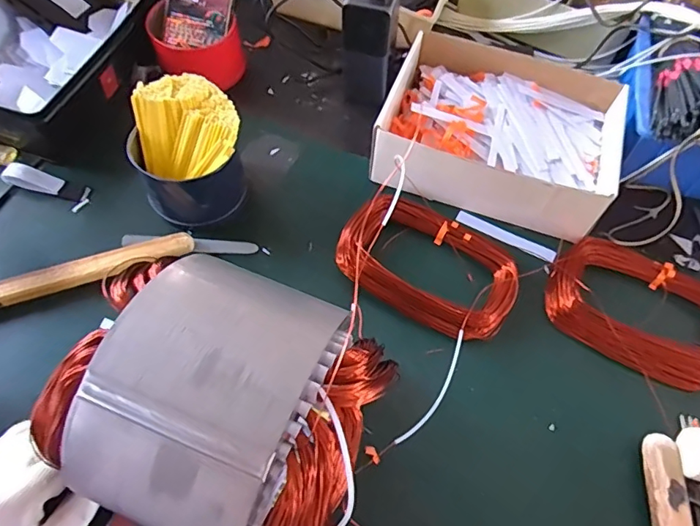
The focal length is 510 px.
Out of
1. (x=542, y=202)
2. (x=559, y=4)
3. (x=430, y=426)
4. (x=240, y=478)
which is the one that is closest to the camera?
(x=240, y=478)

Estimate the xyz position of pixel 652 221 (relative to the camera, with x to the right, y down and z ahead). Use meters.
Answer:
(0.337, -0.046, 0.553)

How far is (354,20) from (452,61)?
13.1cm

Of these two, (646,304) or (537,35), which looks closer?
(646,304)

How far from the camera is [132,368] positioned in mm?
248

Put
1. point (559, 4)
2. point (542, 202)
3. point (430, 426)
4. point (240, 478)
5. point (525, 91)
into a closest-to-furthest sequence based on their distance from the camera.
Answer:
point (240, 478)
point (430, 426)
point (542, 202)
point (525, 91)
point (559, 4)

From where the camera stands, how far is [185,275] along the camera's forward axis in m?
0.280

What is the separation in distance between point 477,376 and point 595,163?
268 millimetres

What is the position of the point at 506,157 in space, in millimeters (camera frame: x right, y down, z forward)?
(166, -112, 535)

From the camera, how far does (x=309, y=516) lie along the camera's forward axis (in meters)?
0.245

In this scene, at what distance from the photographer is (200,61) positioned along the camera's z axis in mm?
592

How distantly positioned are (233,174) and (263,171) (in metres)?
0.050

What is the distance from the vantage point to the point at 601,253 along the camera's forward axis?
1.663 feet

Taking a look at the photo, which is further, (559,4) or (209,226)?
(559,4)

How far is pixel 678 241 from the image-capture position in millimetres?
547

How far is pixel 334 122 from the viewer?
61.7 cm

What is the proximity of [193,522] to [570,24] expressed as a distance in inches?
26.71

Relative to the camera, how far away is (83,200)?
53.8 centimetres

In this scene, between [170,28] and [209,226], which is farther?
[170,28]

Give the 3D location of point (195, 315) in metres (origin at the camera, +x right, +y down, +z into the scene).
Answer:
(-0.079, 0.027, 0.263)

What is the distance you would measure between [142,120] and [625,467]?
0.532 m

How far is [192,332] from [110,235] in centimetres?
33.8

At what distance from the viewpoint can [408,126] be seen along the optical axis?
55.5cm
